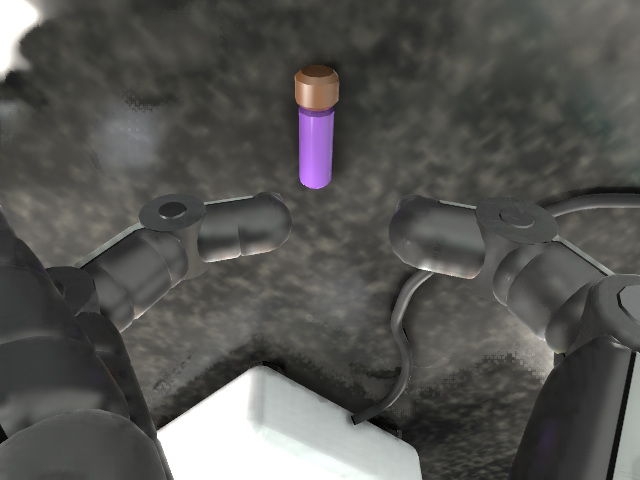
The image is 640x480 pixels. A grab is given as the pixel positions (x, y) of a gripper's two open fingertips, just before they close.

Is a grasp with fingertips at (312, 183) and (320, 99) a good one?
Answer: No

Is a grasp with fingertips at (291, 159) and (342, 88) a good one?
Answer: No

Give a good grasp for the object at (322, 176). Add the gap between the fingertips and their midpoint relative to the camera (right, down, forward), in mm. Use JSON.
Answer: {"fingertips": [[270, 126], [361, 126]], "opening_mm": 35, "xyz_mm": [-2, -44, 171]}

